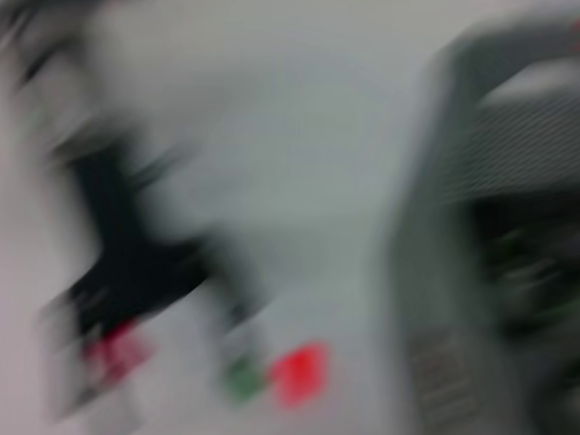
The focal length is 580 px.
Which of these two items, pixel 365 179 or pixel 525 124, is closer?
pixel 525 124

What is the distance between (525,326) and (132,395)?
0.319 m

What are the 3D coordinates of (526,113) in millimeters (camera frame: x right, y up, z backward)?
(183, 80, -458)

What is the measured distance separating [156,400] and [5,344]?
12.6cm

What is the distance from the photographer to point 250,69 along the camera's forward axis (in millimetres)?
650

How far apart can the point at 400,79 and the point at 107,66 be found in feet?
1.045

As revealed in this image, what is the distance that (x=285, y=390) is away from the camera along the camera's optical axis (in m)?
0.449

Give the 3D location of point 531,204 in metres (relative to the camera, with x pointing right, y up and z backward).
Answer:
(0.209, 0.011, -0.513)

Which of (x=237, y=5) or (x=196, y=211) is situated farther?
(x=237, y=5)

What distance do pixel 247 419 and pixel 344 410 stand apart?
73mm

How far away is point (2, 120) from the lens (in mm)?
583

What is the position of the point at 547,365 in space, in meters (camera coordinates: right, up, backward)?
(0.205, -0.118, -0.469)

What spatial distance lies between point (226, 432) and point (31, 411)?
14.1cm

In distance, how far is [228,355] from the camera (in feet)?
1.514

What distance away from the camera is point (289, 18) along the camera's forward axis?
0.703 meters

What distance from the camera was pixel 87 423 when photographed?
0.424m

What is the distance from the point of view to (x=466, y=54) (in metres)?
0.401

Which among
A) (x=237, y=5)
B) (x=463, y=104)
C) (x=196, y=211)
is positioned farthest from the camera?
(x=237, y=5)

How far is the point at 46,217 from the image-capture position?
1.713 feet

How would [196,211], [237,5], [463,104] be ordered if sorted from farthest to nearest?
1. [237,5]
2. [196,211]
3. [463,104]

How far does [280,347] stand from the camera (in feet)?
1.536

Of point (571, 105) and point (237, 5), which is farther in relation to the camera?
point (237, 5)

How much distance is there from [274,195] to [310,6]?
0.950ft
